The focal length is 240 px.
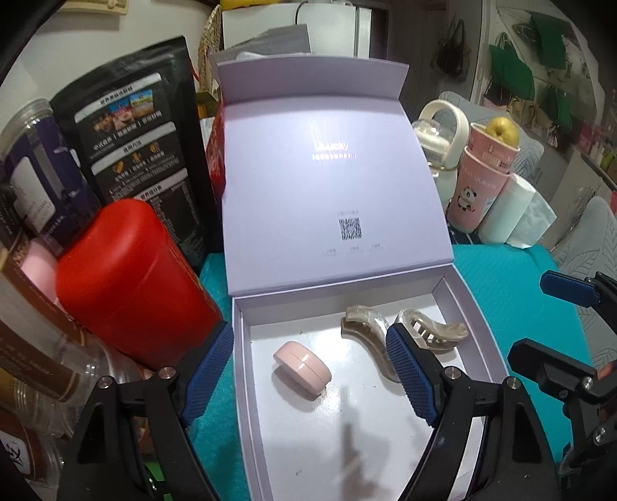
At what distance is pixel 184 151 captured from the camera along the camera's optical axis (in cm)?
18.6

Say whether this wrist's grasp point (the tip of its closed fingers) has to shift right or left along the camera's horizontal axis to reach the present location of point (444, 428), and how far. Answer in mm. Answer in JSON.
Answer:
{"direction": "right", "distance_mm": 41}

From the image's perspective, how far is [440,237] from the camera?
8.57 inches

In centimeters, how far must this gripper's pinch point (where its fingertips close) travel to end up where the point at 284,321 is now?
11.2

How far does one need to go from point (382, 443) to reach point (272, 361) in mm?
132

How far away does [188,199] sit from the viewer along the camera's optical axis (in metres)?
0.21

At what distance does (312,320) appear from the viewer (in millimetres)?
238

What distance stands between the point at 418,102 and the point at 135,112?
2.86 metres

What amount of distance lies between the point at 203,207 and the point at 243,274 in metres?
0.10

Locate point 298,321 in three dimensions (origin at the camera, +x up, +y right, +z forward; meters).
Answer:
(-0.062, -0.009, 0.237)

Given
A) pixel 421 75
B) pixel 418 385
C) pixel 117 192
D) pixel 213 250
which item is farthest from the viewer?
pixel 421 75

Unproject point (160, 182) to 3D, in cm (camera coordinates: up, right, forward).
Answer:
(7.4, -13.7, 18.2)

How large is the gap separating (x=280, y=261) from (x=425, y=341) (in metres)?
0.16

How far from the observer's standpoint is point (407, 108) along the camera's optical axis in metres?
2.29

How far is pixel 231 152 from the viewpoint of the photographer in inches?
8.32

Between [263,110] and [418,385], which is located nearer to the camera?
[418,385]

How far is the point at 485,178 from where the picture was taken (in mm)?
257

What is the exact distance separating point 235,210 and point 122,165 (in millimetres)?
118

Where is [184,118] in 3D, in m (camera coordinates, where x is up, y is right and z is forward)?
(0.131, -0.113, 0.168)

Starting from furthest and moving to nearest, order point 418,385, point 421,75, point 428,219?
1. point 421,75
2. point 428,219
3. point 418,385

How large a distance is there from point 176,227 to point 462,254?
0.37 metres

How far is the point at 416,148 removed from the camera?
23.3 cm

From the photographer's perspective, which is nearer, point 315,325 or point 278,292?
point 278,292

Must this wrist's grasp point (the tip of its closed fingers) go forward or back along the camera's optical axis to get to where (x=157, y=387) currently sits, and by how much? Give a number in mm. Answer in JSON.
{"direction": "back", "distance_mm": 68}

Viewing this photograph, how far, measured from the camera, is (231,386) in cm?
19.5

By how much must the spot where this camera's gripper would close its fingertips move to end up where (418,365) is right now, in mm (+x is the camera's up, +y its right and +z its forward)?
(-6, 44, -51)

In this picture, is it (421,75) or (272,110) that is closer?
(272,110)
